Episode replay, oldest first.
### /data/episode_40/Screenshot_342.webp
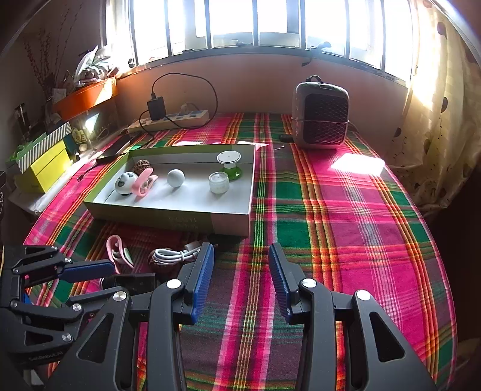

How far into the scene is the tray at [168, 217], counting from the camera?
Roughly 190 mm from the viewpoint.
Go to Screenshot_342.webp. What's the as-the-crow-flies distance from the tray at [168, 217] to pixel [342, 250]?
194 mm
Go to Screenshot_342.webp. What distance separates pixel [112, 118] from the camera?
Maybe 523 mm.
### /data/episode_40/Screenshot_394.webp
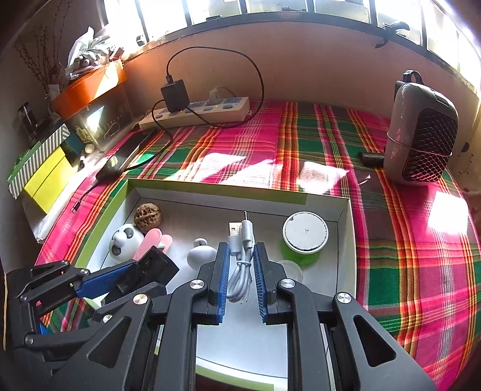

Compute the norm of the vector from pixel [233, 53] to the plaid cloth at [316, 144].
Just about 287 mm.
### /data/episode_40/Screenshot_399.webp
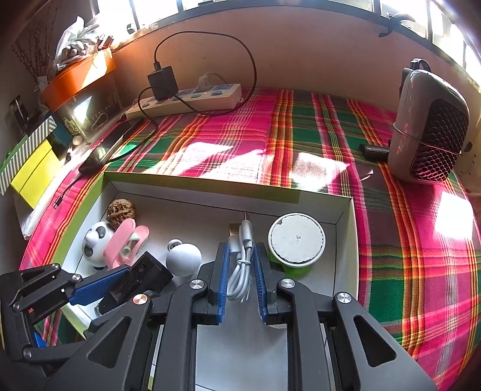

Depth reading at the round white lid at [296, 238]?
It's roughly 101 mm from the lens.
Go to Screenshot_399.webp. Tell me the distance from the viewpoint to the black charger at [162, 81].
Roughly 282 mm.
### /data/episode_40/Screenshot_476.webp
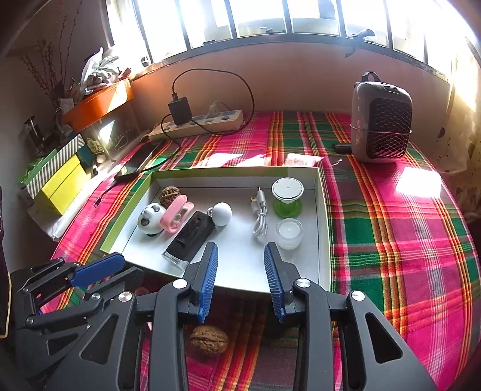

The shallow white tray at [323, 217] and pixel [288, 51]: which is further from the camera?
Farther: pixel [288, 51]
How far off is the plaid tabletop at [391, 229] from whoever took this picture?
I'd estimate 163 mm.
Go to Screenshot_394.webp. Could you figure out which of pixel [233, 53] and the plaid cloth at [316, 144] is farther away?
Looks like pixel [233, 53].
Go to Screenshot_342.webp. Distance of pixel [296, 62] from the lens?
403 mm.
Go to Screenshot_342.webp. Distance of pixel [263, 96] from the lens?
That's 497 mm.
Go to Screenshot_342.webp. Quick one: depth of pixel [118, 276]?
Its depth is about 139 mm.
